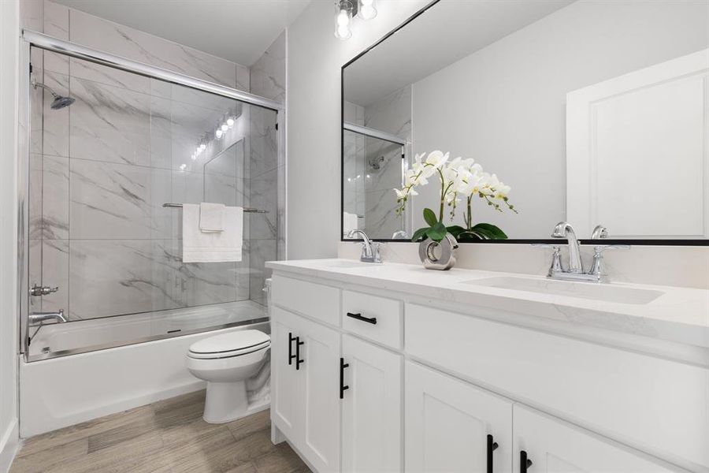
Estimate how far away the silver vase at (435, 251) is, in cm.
123.7
